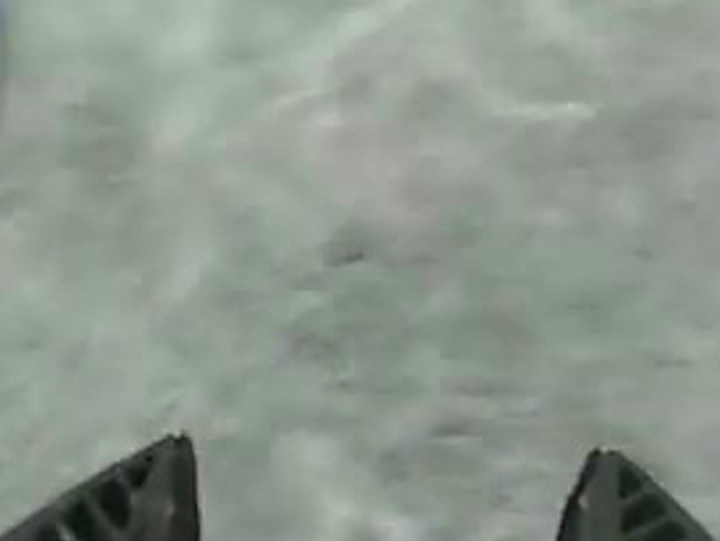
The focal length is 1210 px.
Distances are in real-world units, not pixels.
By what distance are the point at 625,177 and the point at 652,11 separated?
29 mm

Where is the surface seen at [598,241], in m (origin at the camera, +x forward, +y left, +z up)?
(0.215, -0.041, 0.005)

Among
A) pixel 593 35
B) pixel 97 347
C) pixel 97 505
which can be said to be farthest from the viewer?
pixel 593 35

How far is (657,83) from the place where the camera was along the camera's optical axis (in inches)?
8.59

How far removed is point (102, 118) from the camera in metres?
0.191

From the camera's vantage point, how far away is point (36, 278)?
18.8 centimetres

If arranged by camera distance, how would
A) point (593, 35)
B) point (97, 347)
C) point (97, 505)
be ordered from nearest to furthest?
1. point (97, 505)
2. point (97, 347)
3. point (593, 35)

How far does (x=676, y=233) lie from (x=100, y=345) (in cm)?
10.3

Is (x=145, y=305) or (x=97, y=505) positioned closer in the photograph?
(x=97, y=505)

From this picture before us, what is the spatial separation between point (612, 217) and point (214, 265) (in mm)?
71

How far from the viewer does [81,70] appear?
0.624 ft

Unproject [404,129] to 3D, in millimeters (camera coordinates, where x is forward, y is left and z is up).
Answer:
(205, -7, 24)

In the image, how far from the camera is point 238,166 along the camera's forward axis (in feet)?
0.646

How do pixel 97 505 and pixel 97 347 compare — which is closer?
pixel 97 505

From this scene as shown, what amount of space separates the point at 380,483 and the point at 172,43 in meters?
0.080

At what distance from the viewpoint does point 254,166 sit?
0.648 feet

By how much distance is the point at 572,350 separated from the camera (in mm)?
214

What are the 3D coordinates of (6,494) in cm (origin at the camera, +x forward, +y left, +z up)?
(18.7, 5.6, -3.5)

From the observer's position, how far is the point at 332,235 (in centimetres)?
20.1

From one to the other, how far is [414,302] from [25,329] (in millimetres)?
65

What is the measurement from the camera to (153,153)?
0.193 m

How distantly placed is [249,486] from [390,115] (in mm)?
66

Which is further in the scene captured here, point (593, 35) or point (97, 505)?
point (593, 35)
